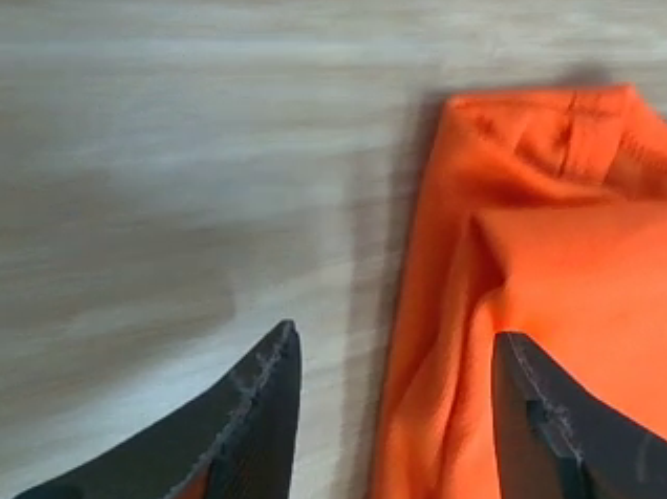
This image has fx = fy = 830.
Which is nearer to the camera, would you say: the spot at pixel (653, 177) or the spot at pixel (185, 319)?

The spot at pixel (185, 319).

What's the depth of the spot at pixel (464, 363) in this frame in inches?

~6.6 inches.

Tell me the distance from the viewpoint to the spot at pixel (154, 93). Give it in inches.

~5.5 inches.

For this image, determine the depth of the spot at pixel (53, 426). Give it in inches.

~5.7 inches.

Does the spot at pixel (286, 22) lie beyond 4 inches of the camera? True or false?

True.

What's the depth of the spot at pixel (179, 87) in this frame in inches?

~5.6 inches.

